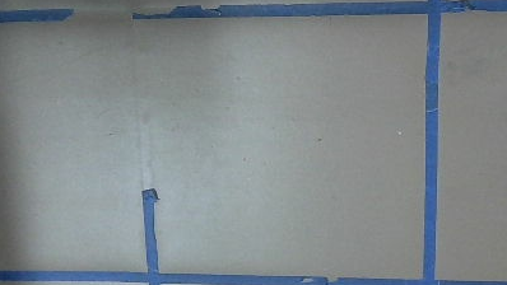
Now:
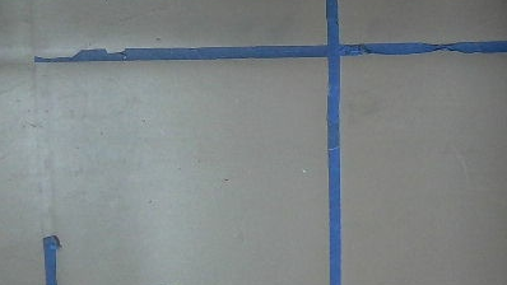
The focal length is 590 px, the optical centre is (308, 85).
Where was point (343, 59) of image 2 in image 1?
[444, 16]
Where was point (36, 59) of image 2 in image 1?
[134, 15]
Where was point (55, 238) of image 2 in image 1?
[153, 191]
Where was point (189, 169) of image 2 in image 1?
[282, 128]
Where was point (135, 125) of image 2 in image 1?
[230, 82]
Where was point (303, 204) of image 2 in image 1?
[398, 166]
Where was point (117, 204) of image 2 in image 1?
[212, 160]
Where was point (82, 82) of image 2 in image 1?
[178, 38]
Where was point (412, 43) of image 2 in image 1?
out of view
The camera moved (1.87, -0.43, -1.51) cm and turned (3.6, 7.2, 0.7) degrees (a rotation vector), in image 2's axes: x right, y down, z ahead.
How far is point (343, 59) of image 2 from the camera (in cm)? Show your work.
Same point in image 1: (444, 16)
Lens distortion: small
Corrected for the turn = (444, 16) rotated by (-3.6, -7.2, -0.7) degrees = (367, 53)
Parallax in x = 367 - 343 = 24 px
Pixels from centre = 367 - 308 = 59 px
Depth = (focal length · move right - pixels from centre · move ahead) / parallax = (590 · 1.87 - 59 · (-1.51)) / 24 = (1103.3 - (-89.09)) / 24 = 1192.39 / 24 = 49.7 cm
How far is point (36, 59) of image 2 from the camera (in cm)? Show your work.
Same point in image 1: (134, 15)
Lens distortion: small
Corrected for the turn = (134, 15) rotated by (-3.6, -7.2, -0.7) degrees = (50, 53)
Parallax in x = 50 - 36 = 14 px
Pixels from centre = 50 - 308 = -258 px
Depth = (focal length · move right - pixels from centre · move ahead) / parallax = (590 · 1.87 - (-258) · (-1.51)) / 14 = (1103.3 - 389.58) / 14 = 713.72 / 14 = 51.0 cm
